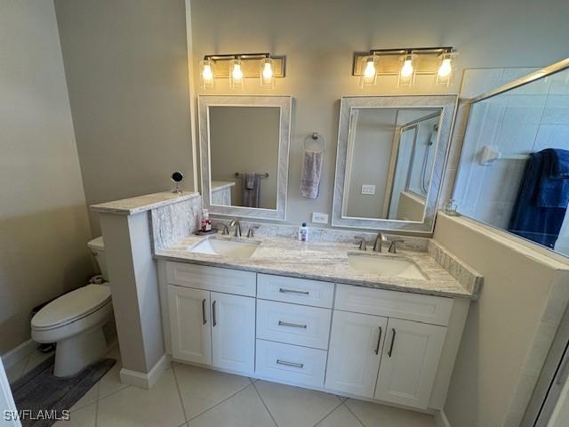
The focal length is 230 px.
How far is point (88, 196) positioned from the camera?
1995 mm

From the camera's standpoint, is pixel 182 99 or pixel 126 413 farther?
pixel 182 99

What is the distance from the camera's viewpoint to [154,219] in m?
1.38

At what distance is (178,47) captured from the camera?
159 centimetres

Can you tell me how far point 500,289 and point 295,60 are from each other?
65.2 inches

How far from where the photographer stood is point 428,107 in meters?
1.43

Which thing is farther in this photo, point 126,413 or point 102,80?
point 102,80

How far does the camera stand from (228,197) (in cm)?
184

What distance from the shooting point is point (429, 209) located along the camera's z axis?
1563mm

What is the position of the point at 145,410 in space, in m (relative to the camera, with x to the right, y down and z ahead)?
(-0.81, 1.14, 1.35)

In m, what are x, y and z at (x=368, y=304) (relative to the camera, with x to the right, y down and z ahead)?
(0.45, 0.49, 1.25)

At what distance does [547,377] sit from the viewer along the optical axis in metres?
0.81

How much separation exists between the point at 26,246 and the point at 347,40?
8.42 feet

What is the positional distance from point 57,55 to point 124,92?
1.85 feet

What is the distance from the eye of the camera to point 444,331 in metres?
1.20

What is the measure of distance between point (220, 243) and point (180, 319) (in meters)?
0.56

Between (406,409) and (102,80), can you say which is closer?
(406,409)

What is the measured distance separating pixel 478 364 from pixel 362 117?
145 centimetres

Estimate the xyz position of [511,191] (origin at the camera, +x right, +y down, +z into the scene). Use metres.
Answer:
(1.30, -0.12, 1.33)

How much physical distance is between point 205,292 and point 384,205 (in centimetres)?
131

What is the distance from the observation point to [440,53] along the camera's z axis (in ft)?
4.42
